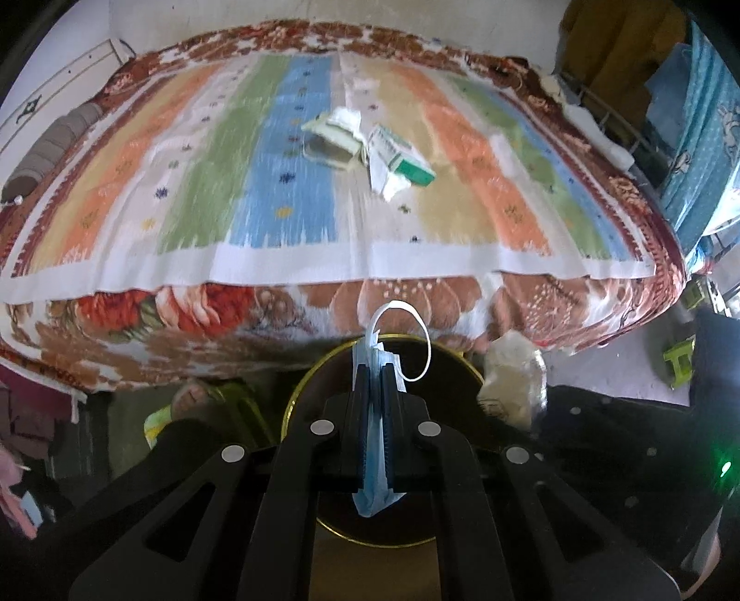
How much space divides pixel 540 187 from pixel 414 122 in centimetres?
27.5

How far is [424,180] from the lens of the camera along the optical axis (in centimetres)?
36.7

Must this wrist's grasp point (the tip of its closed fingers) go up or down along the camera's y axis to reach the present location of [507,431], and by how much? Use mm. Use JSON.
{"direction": "down", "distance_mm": 40}

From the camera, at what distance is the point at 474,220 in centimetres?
34.7

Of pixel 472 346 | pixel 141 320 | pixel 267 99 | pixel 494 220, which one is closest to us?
pixel 141 320

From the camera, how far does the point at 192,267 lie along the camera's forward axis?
25.0 cm

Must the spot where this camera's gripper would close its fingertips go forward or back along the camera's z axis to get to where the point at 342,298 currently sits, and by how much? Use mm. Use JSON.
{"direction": "forward", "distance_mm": 156}

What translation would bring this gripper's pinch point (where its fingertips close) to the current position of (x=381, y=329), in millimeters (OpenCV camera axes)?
(8, -8, 194)

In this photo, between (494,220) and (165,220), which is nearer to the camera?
(165,220)

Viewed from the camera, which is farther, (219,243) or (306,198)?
(306,198)

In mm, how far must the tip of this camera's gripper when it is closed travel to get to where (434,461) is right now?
65

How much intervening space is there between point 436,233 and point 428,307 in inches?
3.53

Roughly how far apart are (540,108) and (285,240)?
1154mm

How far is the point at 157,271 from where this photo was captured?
241mm

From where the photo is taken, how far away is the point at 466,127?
504mm

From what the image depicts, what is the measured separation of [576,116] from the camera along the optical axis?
0.758 metres

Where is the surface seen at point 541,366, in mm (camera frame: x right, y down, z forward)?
(98, 35, 143)

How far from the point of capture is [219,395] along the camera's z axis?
47.8 cm

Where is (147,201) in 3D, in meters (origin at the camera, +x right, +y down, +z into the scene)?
(-0.313, -0.143, 0.279)

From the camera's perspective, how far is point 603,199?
51.0 centimetres

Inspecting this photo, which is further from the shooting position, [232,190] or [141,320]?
[232,190]

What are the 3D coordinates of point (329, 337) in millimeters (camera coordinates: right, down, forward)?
(-50, 36, 313)

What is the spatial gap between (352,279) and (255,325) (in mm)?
111

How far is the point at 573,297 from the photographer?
35.3cm

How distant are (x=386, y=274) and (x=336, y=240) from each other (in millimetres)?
65

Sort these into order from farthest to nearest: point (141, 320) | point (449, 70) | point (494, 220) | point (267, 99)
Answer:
point (449, 70)
point (267, 99)
point (494, 220)
point (141, 320)

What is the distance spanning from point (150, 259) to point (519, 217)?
511mm
